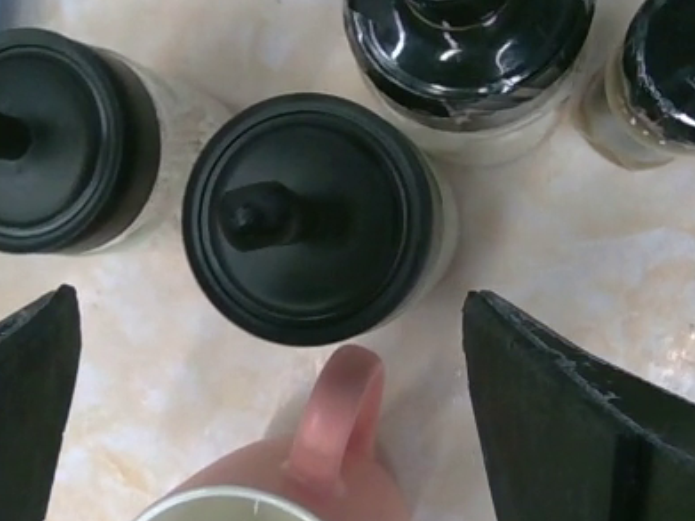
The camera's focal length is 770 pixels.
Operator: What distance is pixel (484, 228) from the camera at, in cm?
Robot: It's 28.3cm away.
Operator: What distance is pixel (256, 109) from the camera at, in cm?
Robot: It's 18.3cm away.
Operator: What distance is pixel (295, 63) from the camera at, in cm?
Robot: It's 29.4cm away.
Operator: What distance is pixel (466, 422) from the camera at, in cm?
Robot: It's 28.7cm away.
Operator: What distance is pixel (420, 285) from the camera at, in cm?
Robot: It's 19.2cm away.
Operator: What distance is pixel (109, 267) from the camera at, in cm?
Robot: It's 31.1cm away.
